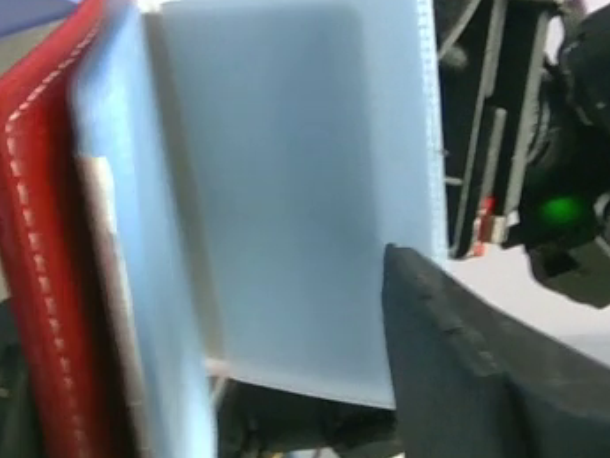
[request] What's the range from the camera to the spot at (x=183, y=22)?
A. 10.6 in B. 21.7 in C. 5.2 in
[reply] C.
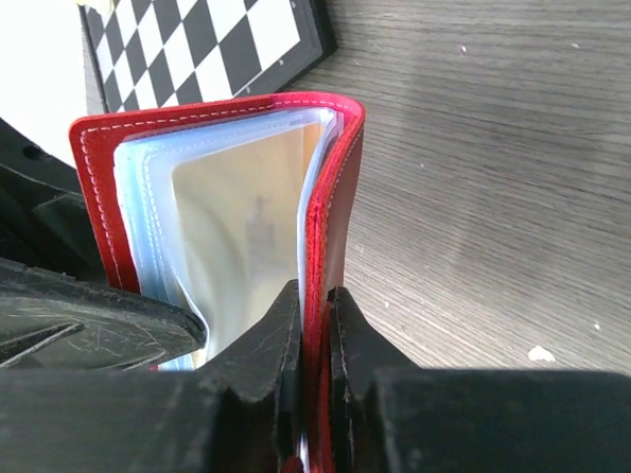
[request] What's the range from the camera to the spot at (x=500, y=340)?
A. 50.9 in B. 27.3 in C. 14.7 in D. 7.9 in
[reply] D.
